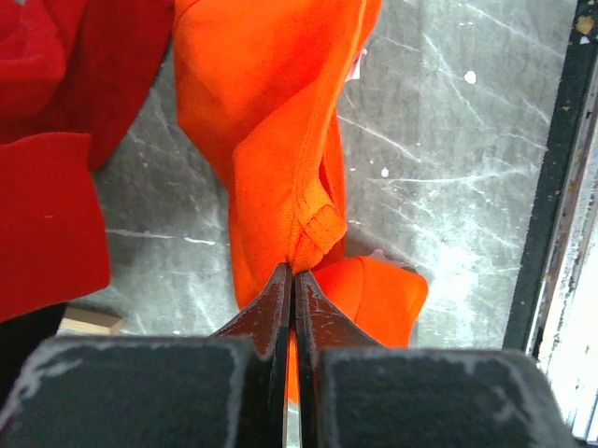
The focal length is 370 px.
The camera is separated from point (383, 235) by 0.34 m.
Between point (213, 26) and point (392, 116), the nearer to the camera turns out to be point (213, 26).
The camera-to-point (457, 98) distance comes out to 0.31 m.
